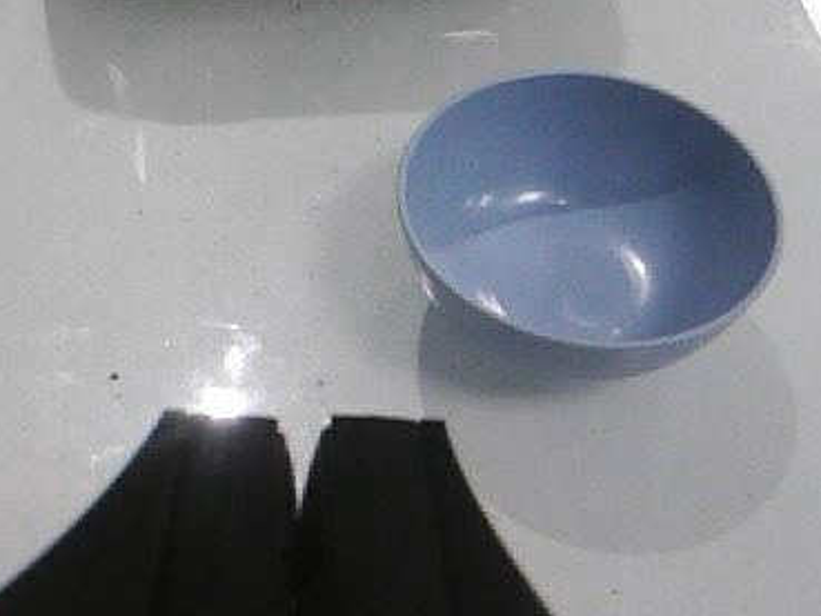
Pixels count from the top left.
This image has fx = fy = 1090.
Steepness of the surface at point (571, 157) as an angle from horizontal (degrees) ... 60
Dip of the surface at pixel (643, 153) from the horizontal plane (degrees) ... 66
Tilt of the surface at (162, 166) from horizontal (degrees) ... 0
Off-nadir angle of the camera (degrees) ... 37
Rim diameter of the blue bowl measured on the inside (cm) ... 12.8
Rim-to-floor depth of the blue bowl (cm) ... 5.4
